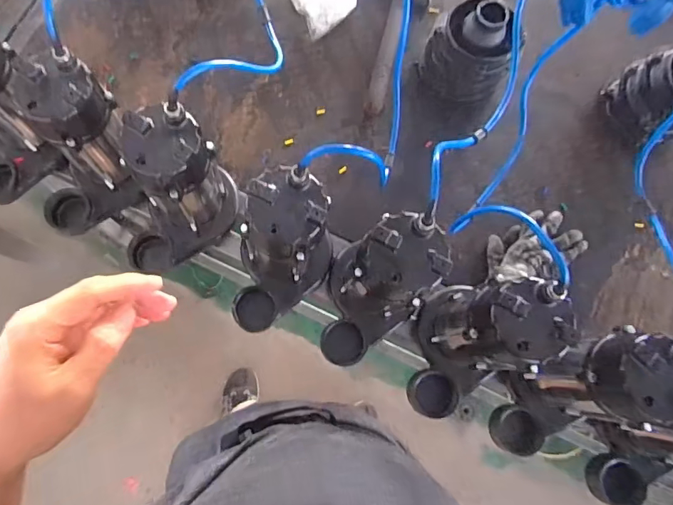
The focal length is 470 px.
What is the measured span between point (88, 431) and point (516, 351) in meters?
1.14

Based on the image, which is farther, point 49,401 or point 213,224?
point 213,224

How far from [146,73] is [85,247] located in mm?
767

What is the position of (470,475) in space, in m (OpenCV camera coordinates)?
(0.410, 0.686, 1.491)

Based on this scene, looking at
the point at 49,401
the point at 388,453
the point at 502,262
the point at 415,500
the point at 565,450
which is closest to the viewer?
the point at 49,401

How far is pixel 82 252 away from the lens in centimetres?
133.4

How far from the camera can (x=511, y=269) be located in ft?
2.38

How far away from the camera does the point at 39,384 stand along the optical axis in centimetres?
27.9

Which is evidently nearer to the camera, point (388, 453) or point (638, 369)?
point (388, 453)

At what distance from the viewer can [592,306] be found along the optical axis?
774mm

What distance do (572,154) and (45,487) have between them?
1.37 meters

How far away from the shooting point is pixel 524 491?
1423 millimetres

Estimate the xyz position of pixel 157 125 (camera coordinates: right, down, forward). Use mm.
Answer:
(-203, -143, 516)

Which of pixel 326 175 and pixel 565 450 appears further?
pixel 565 450

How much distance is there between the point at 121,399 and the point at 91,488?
224 millimetres

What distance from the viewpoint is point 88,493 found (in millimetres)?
1159

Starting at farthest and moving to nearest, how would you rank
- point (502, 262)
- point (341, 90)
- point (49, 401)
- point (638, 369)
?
point (341, 90) > point (502, 262) > point (638, 369) > point (49, 401)

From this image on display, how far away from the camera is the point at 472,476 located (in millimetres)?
1488

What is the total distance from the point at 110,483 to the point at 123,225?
698 millimetres

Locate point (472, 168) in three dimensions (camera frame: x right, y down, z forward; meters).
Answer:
(0.224, -0.140, 0.806)

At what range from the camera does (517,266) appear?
2.411ft

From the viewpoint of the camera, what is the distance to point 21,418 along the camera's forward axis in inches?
10.89

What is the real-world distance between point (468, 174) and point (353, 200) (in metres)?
0.19
